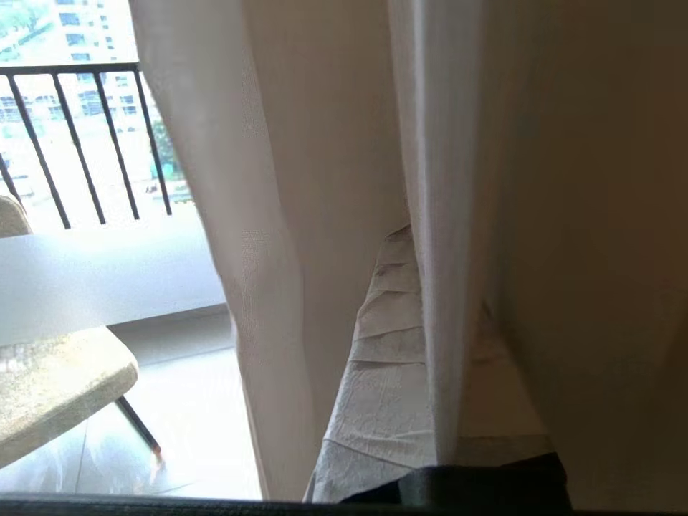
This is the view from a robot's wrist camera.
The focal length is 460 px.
Of pixel (176, 474) and pixel (59, 405), which sits deeper in the scene? Use a full sentence.
For pixel (176, 474) versus pixel (59, 405), the deeper object is pixel (176, 474).

Of pixel (239, 477) and pixel (26, 414), which sits deeper in the scene? Use a full sentence.
For pixel (239, 477) versus pixel (26, 414), the deeper object is pixel (239, 477).

Does pixel (97, 436) lie beyond 0.7 metres of the camera?
Yes.

Say how far pixel (239, 477) is from pixel (97, 436). Report lengths in m. Use a full sentence.
Measured point to point, pixel (239, 477) and pixel (97, 436) are 0.52 metres apart.

